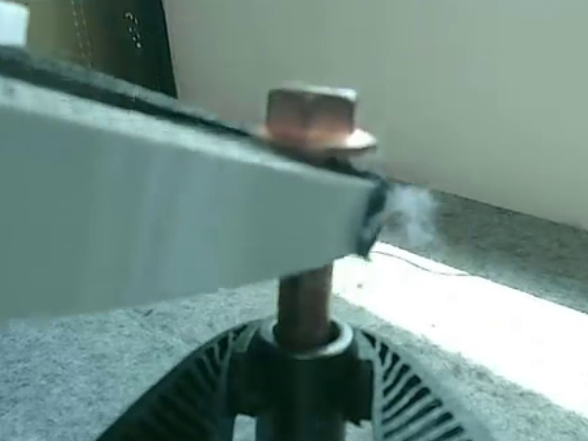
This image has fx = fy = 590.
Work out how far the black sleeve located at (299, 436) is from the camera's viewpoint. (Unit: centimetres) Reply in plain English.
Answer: The range from the camera to the black sleeve located at (299, 436) is 11.1 cm.
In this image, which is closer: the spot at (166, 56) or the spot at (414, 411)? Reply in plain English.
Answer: Of the spot at (166, 56) and the spot at (414, 411), nearest the camera position is the spot at (414, 411).
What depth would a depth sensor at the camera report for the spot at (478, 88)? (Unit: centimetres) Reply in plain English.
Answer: The spot at (478, 88) lies at roughly 49.5 cm from the camera.
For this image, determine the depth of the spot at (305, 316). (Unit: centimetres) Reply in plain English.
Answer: The estimated depth of the spot at (305, 316) from the camera is 10.8 cm.
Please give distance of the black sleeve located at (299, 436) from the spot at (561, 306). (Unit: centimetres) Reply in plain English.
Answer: The vector from the black sleeve located at (299, 436) to the spot at (561, 306) has a length of 31.1 cm.
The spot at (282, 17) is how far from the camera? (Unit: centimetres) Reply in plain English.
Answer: The z-distance from the camera to the spot at (282, 17) is 62.4 cm.
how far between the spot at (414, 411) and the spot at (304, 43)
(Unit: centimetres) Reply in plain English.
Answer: Between the spot at (414, 411) and the spot at (304, 43), the distance is 56.3 cm.
